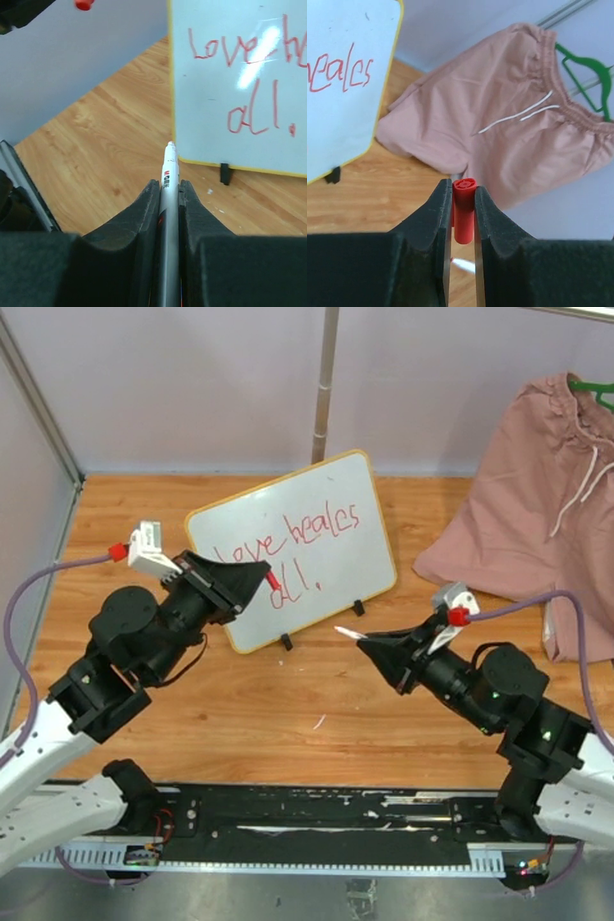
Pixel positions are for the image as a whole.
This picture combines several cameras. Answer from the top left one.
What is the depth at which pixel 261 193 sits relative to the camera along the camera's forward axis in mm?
408

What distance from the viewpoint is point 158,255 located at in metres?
0.096

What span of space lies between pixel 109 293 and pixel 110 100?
68.0cm

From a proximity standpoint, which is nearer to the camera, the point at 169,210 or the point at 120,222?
the point at 120,222

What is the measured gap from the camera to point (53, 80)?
745 millimetres

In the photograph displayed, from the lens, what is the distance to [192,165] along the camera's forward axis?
1.604ft

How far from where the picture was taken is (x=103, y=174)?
55.3cm

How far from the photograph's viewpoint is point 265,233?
37.1cm

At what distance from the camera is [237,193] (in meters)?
0.423

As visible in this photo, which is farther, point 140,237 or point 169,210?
point 169,210

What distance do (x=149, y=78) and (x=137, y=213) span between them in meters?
0.646

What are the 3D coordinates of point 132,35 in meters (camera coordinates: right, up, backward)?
(-0.059, 0.344, -0.808)

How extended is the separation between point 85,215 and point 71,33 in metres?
0.471

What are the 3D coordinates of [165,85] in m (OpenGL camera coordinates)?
(0.032, 0.163, -0.663)

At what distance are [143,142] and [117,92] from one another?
21.4 centimetres

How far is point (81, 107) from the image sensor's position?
2.406ft

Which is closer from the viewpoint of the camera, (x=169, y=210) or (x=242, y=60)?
(x=169, y=210)
